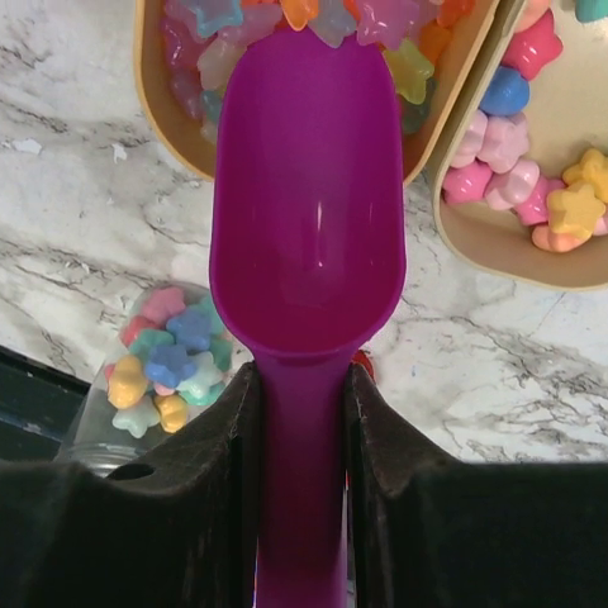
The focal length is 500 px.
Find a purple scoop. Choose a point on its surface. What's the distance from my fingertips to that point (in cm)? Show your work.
Where the fingertips would meet: at (312, 372), depth ≈ 14.9 cm
Purple scoop: at (309, 241), depth ≈ 15.9 cm
Ahead = object depth − fingertip depth = 15.9 − 14.9 = 1.0 cm
Right of the fingertips ≈ -0.1 cm
Down from the fingertips ≈ -4.1 cm
Straight-line distance = √(ahead² + right² + down²) = √(1.0² + (-0.1)² + (-4.1)²) = 4.2 cm
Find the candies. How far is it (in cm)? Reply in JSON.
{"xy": [195, 52], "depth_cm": 17.3}
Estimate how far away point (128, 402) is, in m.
0.23
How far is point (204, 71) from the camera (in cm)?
17.7
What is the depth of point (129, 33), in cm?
19.1
